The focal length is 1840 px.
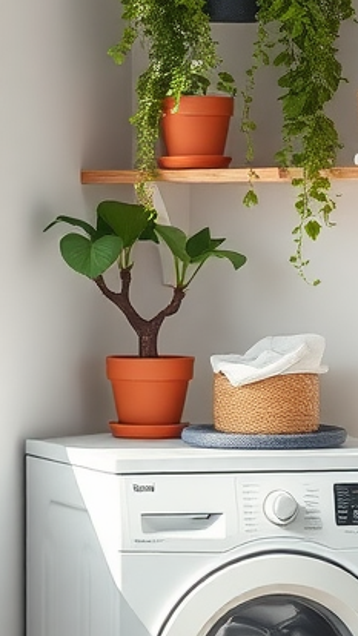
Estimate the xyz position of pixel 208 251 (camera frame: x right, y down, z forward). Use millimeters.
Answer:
(62, -141, 3872)

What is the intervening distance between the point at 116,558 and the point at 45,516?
283 mm

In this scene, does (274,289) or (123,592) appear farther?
(274,289)

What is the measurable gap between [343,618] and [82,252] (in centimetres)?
92

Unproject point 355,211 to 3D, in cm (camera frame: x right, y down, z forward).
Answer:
(39, -23, 402)

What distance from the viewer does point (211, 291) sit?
4183 mm

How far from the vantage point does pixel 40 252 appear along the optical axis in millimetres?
3814

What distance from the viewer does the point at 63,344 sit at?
3.92 meters

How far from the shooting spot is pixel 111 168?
4135 mm

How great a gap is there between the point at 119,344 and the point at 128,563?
0.83 meters

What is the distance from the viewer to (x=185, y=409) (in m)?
4.19

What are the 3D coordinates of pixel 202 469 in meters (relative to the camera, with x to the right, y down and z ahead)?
(0.04, 0.29, 3.49)

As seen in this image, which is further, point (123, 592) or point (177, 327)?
point (177, 327)

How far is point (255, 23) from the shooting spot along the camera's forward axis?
412 centimetres

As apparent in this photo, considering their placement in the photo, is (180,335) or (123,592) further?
(180,335)

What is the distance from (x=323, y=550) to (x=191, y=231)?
103 centimetres

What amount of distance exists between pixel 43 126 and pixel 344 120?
68cm

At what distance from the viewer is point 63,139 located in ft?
12.8

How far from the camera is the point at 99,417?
13.4 ft

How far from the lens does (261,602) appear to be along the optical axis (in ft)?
11.4

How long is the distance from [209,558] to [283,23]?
1.12m
